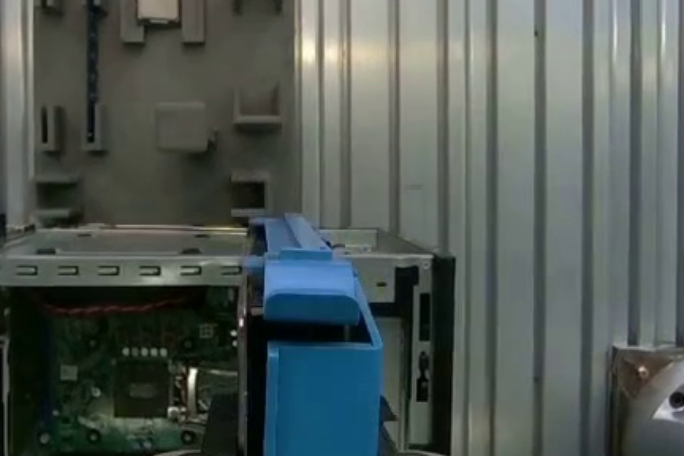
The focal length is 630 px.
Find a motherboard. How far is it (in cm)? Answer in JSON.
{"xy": [86, 376], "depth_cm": 49.5}
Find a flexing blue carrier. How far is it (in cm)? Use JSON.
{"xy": [322, 418], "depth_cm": 11.4}
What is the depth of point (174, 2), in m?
0.49
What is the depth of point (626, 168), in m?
0.52
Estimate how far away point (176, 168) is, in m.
0.51
